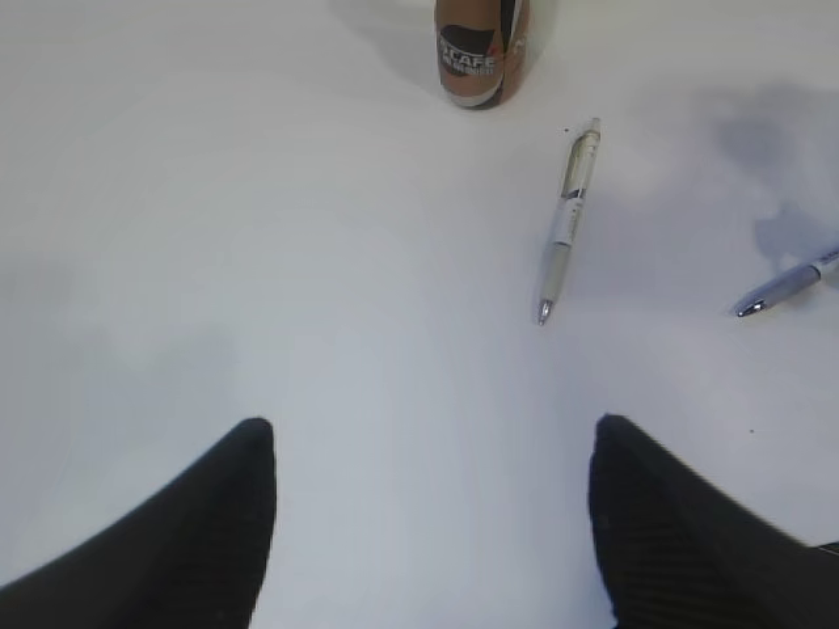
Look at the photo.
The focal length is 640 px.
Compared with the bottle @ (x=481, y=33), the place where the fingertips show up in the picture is lower.
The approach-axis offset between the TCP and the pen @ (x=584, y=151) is 33 cm.
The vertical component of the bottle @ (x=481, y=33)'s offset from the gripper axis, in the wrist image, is 8 cm up.
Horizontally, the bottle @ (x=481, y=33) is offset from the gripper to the right.
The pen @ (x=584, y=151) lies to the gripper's right.
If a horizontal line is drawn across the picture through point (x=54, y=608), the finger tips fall above it.
